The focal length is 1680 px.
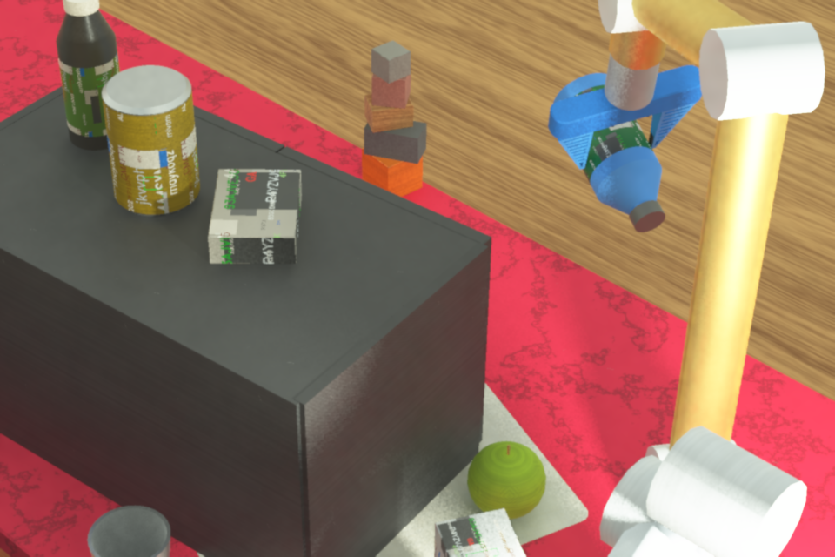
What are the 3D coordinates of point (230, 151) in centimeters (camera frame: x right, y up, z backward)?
(-16.8, 11.4, -151.8)

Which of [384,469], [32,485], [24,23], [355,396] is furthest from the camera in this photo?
[24,23]

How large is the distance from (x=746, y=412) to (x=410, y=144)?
0.48m

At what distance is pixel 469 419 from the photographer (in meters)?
1.52

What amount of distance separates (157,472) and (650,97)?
1.745ft

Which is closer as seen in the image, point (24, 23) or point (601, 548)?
point (601, 548)

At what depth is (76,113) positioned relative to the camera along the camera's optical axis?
1.50 meters

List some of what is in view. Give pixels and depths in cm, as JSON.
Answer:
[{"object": "block", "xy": [387, 116], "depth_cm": 182.3}]

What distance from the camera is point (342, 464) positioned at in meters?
1.34

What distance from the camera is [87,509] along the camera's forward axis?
150.3 cm

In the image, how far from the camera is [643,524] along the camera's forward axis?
1.10m

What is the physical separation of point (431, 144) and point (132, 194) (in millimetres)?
1665

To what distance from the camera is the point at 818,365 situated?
2.60m

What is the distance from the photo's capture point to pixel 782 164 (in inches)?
118.93

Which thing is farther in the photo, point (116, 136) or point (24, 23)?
point (24, 23)

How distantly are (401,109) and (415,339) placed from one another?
512mm

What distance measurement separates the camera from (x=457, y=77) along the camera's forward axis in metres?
3.24

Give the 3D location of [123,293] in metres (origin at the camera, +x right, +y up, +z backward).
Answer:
(-0.238, -0.012, -1.358)
